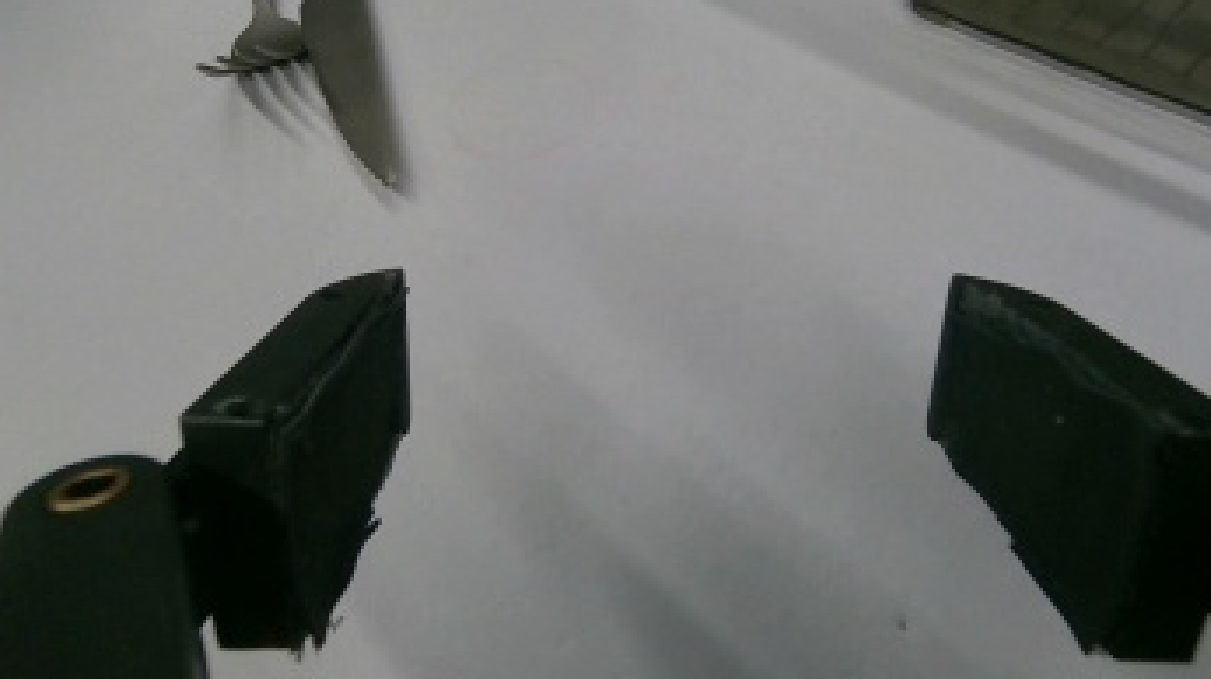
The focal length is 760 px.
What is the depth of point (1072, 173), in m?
0.17
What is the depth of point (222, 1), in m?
0.25
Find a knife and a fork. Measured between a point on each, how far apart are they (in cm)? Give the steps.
Knife: pixel (334, 5), depth ≈ 23.8 cm
Fork: pixel (267, 43), depth ≈ 23.2 cm
Offset in the image plane ≈ 2.3 cm
Depth offset = 23.8 - 23.2 = 0.6 cm
Distance = sqrt(offset in the image plane^2 + depth offset^2) = sqrt(2.3^2 + 0.6^2) = 2.4 cm
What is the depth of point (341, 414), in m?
0.07
